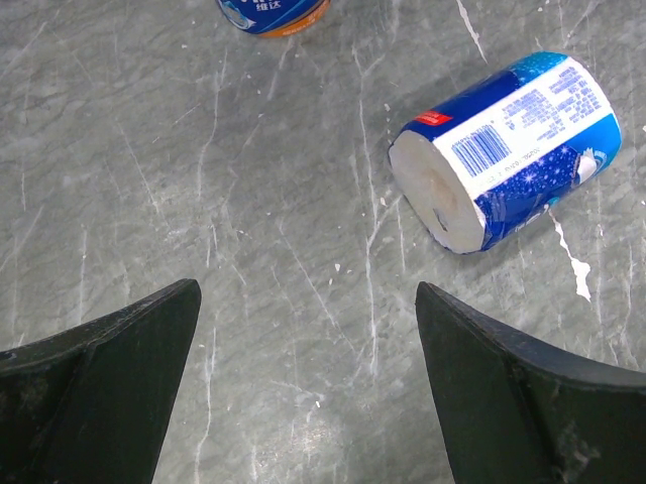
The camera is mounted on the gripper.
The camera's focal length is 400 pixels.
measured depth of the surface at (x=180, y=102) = 33.1 centimetres
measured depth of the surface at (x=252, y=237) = 32.6 centimetres
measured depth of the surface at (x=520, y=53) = 35.4 centimetres
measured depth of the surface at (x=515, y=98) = 24.2 centimetres
